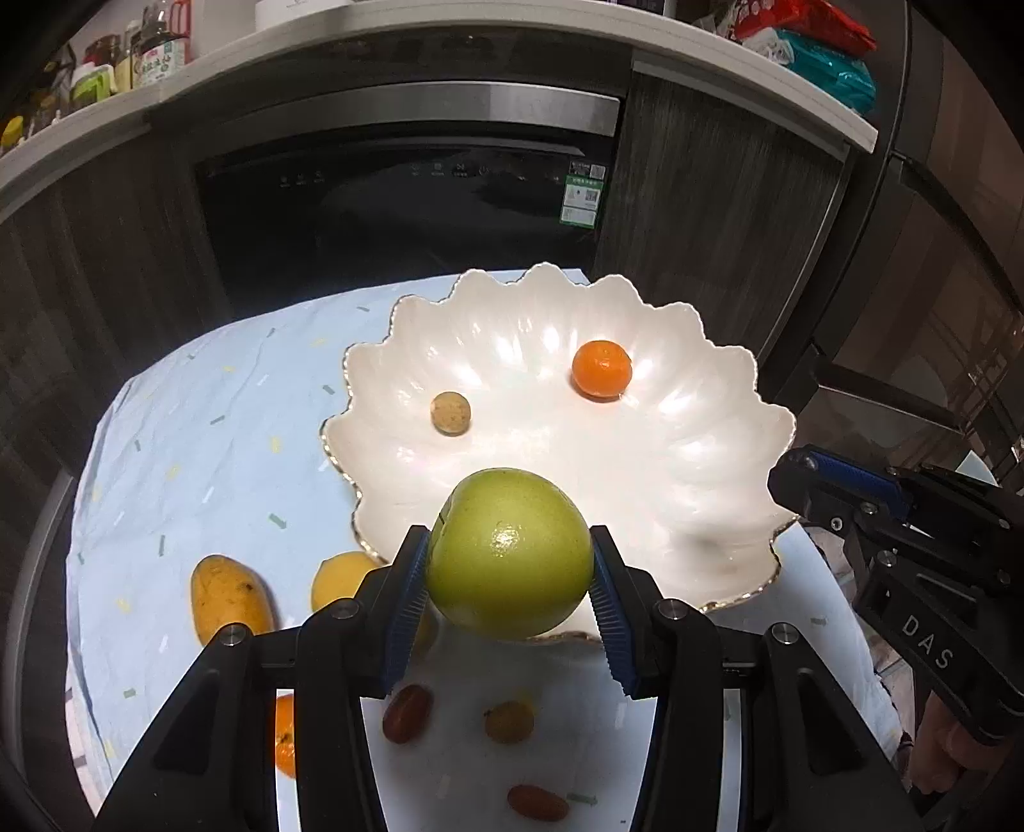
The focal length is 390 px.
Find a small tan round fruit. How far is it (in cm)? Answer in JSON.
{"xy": [449, 408], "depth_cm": 24.8}
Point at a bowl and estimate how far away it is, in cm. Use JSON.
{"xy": [670, 463], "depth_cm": 25.9}
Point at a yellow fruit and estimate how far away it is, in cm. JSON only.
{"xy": [229, 593], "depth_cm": 15.3}
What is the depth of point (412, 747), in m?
0.144
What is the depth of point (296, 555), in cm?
20.4
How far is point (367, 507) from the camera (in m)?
0.169
